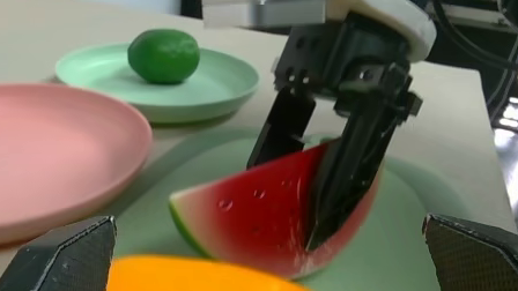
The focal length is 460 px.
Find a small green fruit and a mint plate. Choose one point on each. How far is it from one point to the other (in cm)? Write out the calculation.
Small green fruit: pixel (163, 56), depth ≈ 43.9 cm
Mint plate: pixel (158, 90), depth ≈ 45.0 cm
Gap in the image plane ≈ 3.2 cm
Depth gap = 45.0 - 43.9 = 1.1 cm
Straight-line distance = sqrt(gap in the image plane^2 + depth gap^2) = sqrt(3.2^2 + 1.1^2) = 3.4 cm
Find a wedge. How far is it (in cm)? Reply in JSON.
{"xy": [271, 215], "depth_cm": 20.6}
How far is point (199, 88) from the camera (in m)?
0.463
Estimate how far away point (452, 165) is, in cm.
35.9
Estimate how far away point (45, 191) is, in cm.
27.5
